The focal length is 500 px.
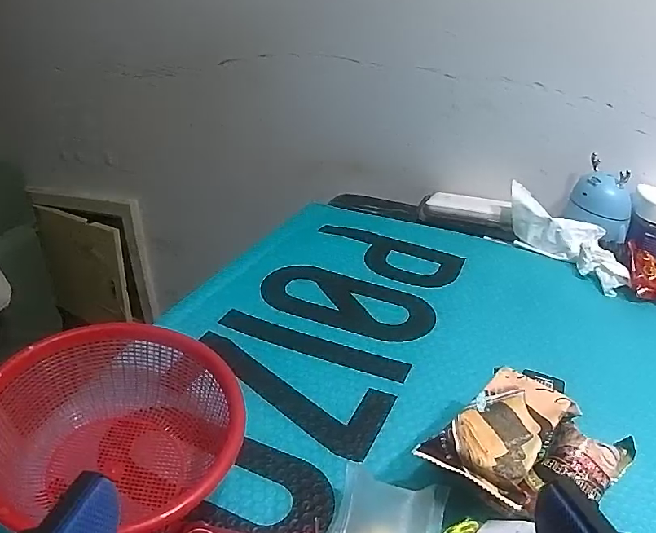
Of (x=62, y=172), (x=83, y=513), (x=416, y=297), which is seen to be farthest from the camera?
(x=62, y=172)

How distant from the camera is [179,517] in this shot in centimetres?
20.9

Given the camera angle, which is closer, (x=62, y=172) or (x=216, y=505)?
(x=216, y=505)

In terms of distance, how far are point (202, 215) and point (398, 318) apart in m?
0.541

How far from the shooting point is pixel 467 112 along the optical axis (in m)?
0.615

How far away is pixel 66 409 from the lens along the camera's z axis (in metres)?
0.312

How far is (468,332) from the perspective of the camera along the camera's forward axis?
43.0 centimetres

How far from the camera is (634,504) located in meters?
0.264

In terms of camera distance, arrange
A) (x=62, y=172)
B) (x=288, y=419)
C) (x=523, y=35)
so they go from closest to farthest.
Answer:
(x=288, y=419), (x=523, y=35), (x=62, y=172)

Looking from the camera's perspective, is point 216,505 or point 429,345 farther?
point 429,345

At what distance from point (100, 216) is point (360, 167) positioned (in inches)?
23.05

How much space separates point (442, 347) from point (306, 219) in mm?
269

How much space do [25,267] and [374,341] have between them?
0.904 metres

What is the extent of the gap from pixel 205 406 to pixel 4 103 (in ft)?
3.534

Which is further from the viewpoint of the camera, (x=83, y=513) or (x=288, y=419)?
(x=288, y=419)

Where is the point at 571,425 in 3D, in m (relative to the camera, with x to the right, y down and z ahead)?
(0.151, 0.093, 0.270)

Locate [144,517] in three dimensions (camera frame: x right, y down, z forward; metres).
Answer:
(-0.087, 0.115, 0.202)

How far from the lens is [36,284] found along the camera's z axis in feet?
3.311

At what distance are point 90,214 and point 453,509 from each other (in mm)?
965

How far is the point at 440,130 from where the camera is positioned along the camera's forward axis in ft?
2.104

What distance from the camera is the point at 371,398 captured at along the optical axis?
357 mm

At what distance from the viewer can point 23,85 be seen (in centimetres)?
92.5

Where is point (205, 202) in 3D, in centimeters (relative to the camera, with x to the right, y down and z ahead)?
(-21.4, -11.6, 86.2)
